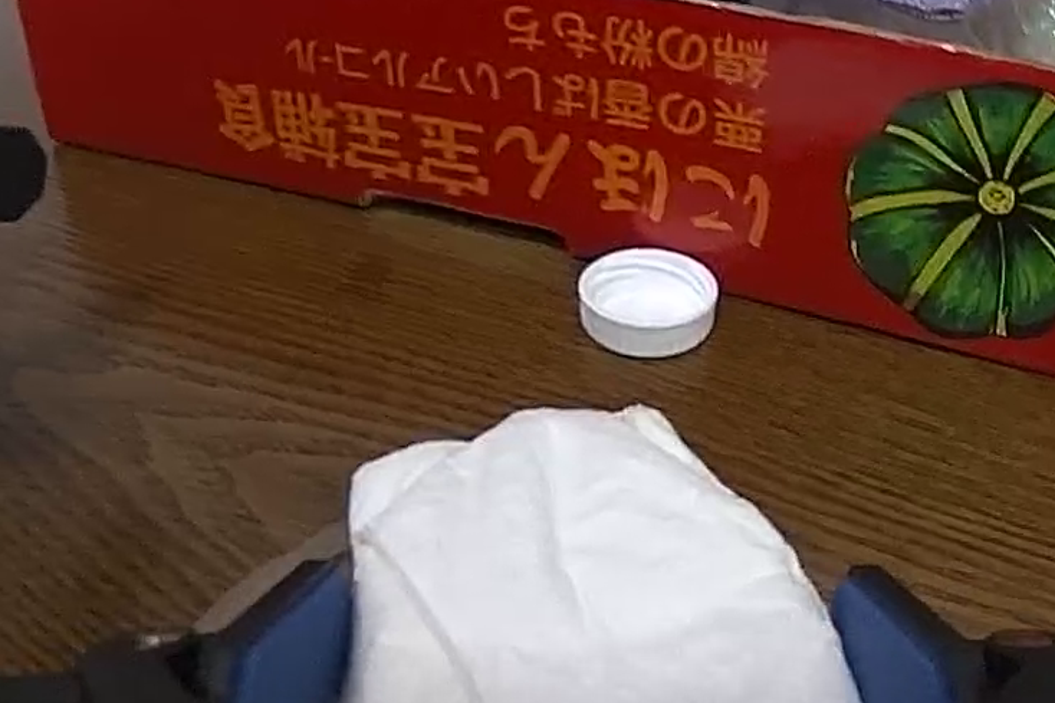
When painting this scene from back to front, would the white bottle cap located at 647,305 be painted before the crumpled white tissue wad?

Yes.

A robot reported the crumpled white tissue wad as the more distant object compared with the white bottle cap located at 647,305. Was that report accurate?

No.

